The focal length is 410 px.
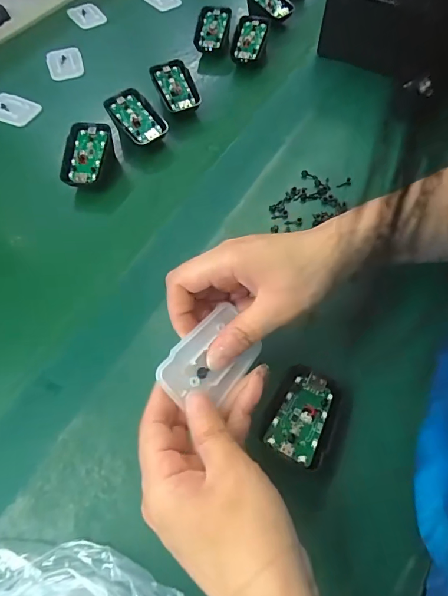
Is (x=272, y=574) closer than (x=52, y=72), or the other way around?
(x=272, y=574)

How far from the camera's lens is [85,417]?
0.324m

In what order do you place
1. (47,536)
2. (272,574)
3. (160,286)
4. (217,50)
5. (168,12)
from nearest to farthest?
(272,574) < (47,536) < (160,286) < (217,50) < (168,12)

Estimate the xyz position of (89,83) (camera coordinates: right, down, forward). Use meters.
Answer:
(-0.182, -0.293, 0.538)

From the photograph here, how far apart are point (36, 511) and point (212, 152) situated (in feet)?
1.187

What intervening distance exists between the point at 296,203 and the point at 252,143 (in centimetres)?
11.0

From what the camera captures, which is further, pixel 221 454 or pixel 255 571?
pixel 221 454

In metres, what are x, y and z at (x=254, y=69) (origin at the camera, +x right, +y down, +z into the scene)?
(0.041, -0.304, 0.513)

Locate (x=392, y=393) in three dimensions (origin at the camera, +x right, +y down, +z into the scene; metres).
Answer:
(0.130, 0.072, 0.320)

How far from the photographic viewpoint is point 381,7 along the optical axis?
0.454 meters

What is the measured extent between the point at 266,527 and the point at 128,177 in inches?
14.14

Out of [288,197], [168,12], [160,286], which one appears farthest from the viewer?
[168,12]

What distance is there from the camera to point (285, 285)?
0.238 metres

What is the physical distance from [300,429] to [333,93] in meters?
0.413

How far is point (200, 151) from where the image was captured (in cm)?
45.8

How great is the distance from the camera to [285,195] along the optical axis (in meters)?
0.410

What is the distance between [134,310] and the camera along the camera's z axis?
0.362 meters

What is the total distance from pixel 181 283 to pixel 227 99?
0.344m

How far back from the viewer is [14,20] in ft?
1.913

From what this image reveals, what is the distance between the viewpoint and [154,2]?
0.606 meters

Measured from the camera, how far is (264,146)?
0.460m

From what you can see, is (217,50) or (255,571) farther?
(217,50)

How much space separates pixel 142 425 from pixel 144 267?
16.2cm
